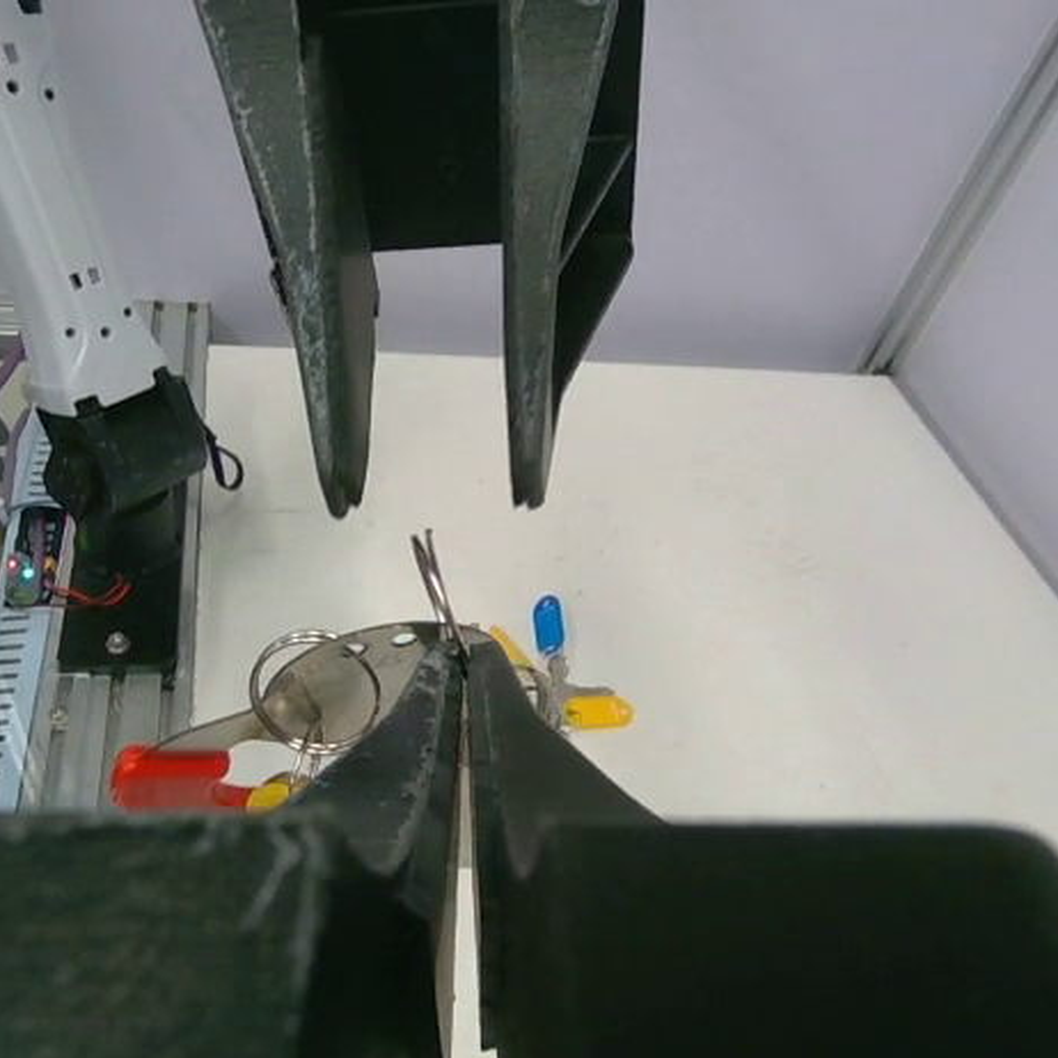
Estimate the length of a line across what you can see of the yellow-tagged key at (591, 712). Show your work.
Real span ≈ 4.5 cm
Edges: (566, 714), (632, 710)
Span in the image = √((632 - 566)² + (714 - 710)²) = 66 px
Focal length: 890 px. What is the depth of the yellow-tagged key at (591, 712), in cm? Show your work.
Distance = focal length · real span / span in the image = 890 · 4.5 / 66 = 60.7 cm
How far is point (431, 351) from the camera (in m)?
0.895
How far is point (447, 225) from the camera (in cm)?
19.3
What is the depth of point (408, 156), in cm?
18.1
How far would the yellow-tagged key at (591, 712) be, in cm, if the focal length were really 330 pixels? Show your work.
Distance = focal length · real span / span in the image = 330 · 4.5 / 66 = 22.5 cm
